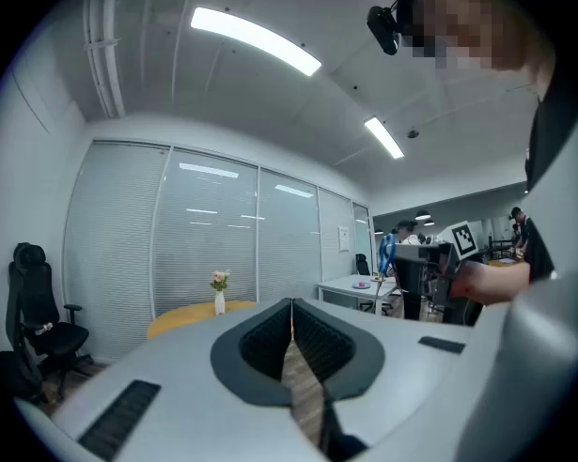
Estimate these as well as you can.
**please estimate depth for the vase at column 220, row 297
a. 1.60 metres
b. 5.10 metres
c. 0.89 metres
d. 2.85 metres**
c

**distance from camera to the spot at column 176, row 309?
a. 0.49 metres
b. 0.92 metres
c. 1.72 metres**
b

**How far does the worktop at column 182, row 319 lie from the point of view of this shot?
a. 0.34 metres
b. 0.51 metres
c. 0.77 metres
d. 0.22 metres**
c

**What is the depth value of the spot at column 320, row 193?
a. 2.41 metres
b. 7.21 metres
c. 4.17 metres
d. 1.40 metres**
a

